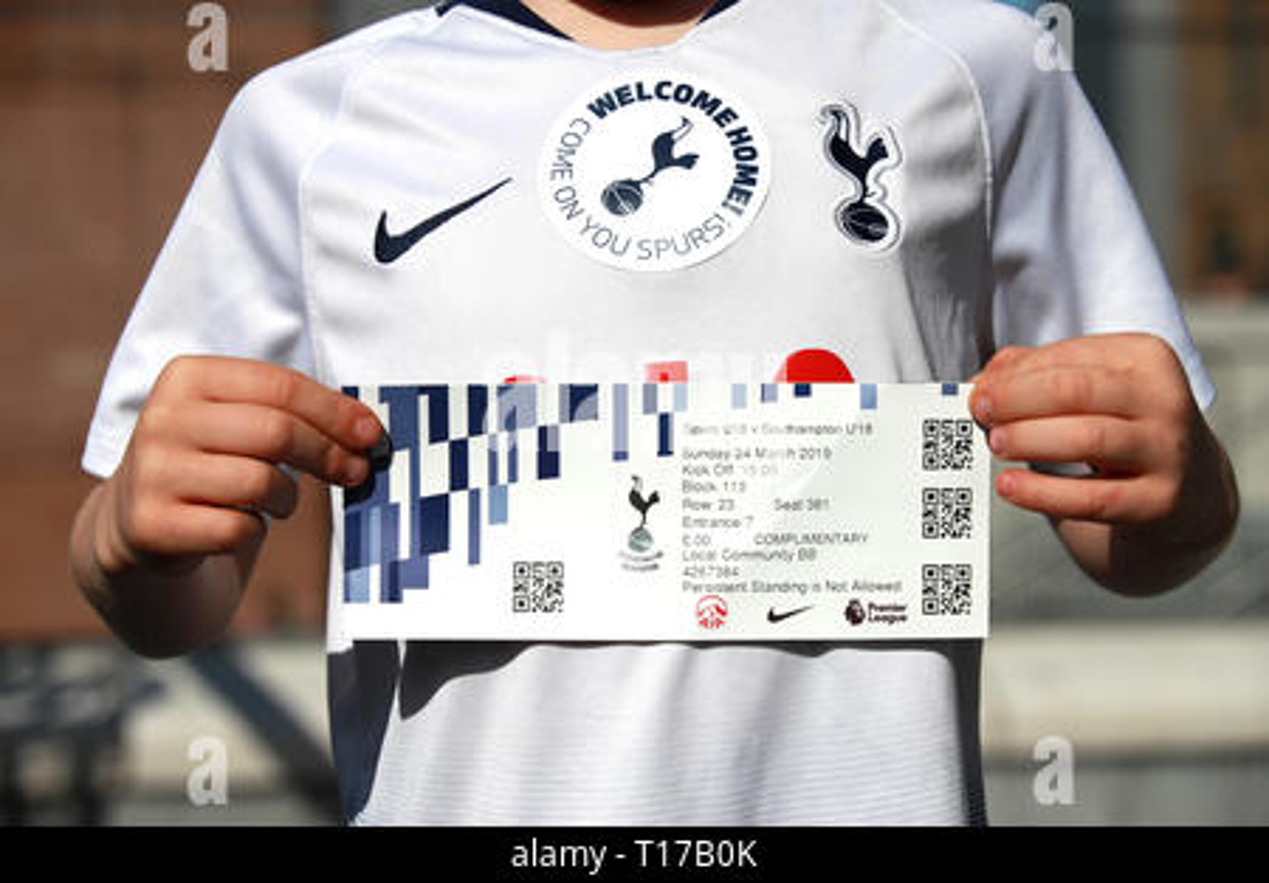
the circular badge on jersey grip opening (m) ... 0.074
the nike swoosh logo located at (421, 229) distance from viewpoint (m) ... 0.725
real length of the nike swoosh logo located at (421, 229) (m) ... 0.049
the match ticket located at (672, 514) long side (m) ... 0.206
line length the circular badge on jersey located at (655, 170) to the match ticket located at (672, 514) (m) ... 0.111
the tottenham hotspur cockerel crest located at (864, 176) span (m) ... 0.048
